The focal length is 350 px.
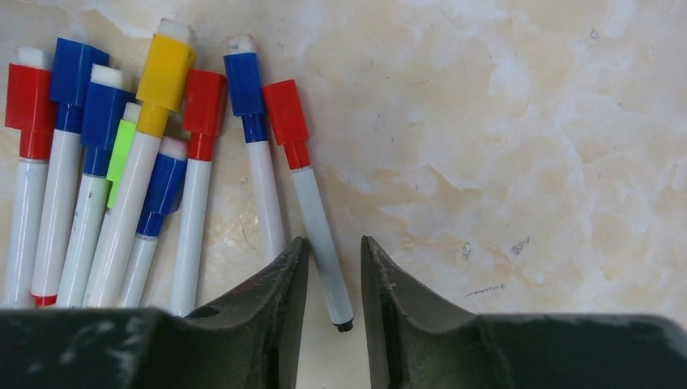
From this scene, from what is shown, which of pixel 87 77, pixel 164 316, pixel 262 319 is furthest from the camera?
pixel 87 77

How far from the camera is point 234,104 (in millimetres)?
132

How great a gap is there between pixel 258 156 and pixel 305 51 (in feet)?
0.156

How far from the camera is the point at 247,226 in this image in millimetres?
149

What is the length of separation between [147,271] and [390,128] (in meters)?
0.117

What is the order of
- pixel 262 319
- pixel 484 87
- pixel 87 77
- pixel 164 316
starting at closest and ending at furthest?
pixel 164 316 → pixel 262 319 → pixel 87 77 → pixel 484 87

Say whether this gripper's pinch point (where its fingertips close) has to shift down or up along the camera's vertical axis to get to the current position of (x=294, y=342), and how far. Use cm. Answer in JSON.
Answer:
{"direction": "down", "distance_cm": 2.3}

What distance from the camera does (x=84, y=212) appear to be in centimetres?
13.5

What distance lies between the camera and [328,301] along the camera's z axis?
0.153m

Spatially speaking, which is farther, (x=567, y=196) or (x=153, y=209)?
(x=567, y=196)

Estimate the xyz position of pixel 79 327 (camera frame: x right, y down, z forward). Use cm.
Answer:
(-2.5, 1.2, 3.3)

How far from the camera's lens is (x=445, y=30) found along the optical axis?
0.482ft

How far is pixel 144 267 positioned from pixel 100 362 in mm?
125

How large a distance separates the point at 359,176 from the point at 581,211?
4.11 inches

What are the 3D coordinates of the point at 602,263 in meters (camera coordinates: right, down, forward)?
(0.122, 0.032, 0.163)

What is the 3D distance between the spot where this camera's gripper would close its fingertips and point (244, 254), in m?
0.039

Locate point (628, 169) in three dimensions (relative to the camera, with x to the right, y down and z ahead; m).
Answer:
(0.131, -0.012, 0.159)

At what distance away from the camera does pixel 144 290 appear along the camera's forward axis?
0.489 ft

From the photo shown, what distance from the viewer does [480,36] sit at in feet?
0.486

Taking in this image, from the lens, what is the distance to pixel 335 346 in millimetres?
158

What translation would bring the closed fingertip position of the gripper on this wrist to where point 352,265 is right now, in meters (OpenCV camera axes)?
(0.008, 0.010, 0.006)

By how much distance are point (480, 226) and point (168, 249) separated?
0.137 meters

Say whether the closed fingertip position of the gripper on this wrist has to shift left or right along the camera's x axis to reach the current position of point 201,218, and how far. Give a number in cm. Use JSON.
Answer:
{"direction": "left", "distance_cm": 5.4}

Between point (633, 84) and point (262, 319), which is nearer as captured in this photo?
point (262, 319)

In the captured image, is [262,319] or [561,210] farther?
[561,210]

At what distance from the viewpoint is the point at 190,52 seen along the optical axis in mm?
125

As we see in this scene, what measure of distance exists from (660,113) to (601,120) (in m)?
0.028
